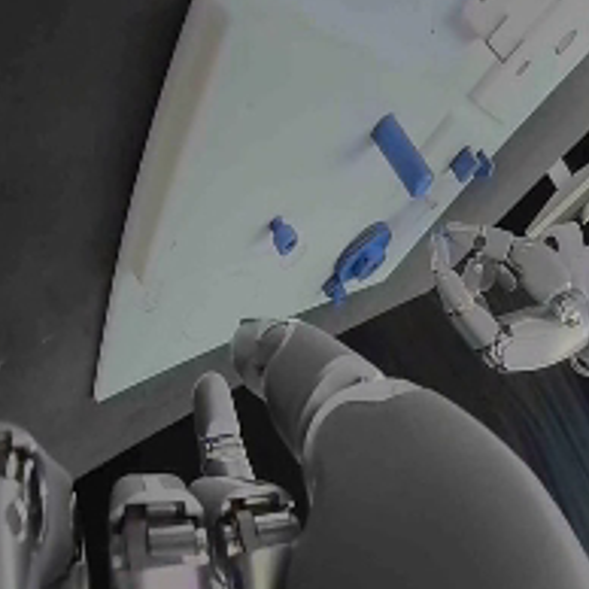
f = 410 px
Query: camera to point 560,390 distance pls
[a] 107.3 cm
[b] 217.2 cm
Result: b
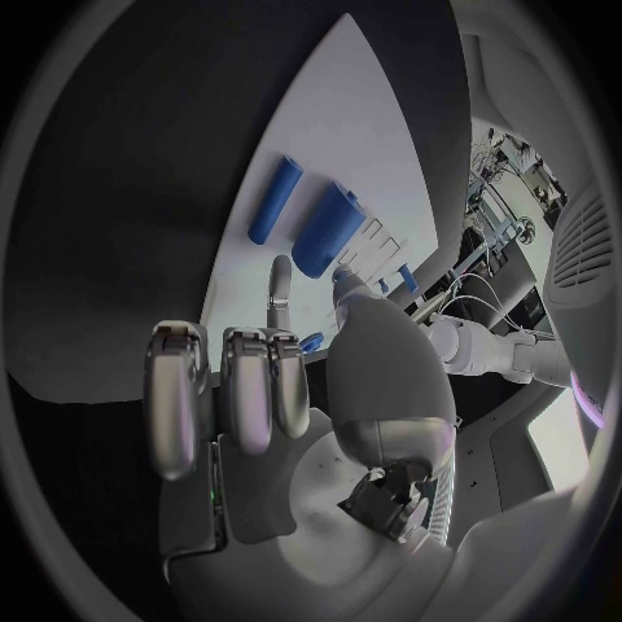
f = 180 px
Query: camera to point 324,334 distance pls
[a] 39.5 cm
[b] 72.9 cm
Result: a
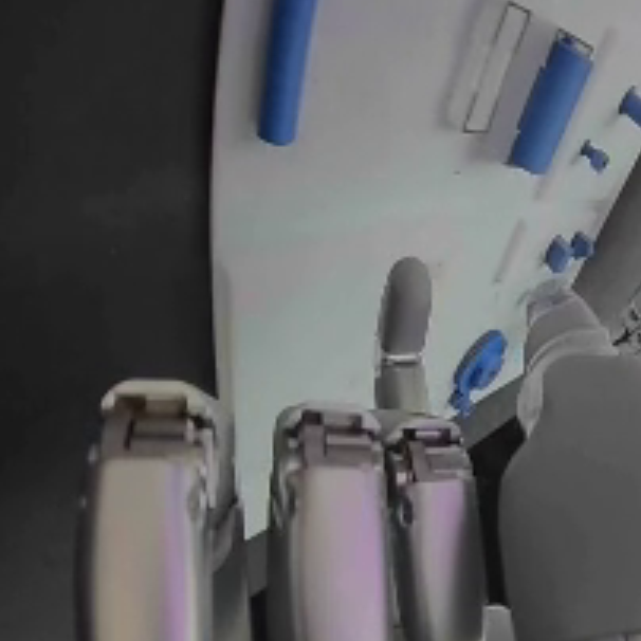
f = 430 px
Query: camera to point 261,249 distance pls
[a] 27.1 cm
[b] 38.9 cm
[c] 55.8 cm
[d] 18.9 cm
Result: d
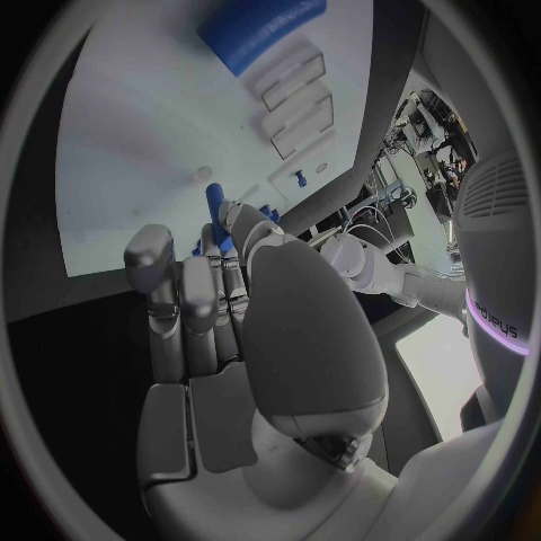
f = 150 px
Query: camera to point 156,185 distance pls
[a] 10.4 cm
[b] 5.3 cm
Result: a
